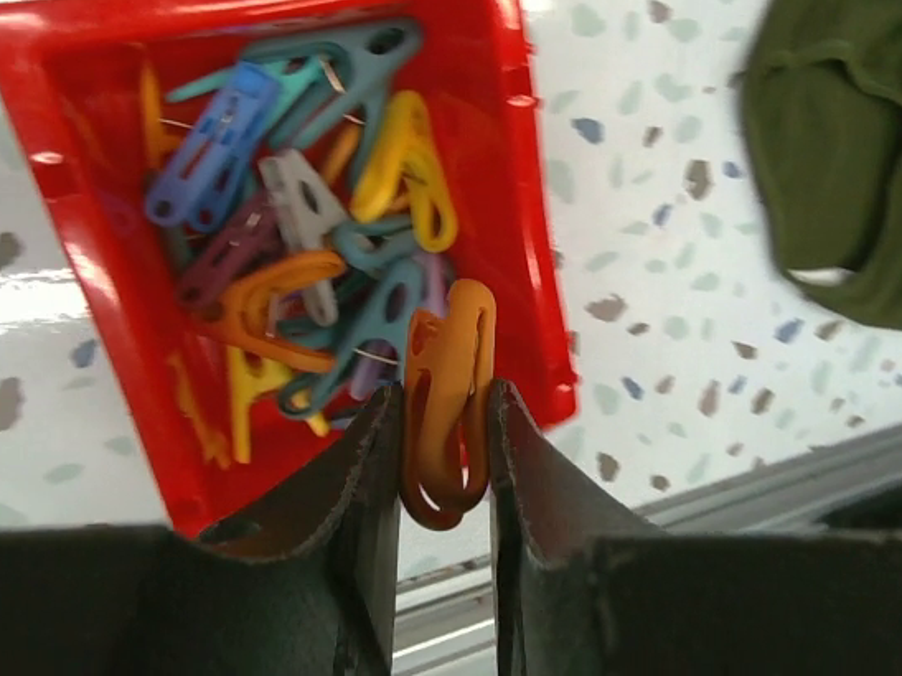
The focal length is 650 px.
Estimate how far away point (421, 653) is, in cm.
30.9
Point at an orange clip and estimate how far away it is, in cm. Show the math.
Location: (243, 325)
Edges: (267, 357), (279, 260)
Size in pixels = √((279 − 267)² + (357 − 260)²) = 98 px
Actual size ≈ 3.1 cm
Distance = focal length × actual size / size in pixels = 650 × 3.1 / 98 = 20.6 cm
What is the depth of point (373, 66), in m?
0.199
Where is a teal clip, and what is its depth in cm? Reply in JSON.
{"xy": [398, 231], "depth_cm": 22.5}
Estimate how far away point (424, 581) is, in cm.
30.2
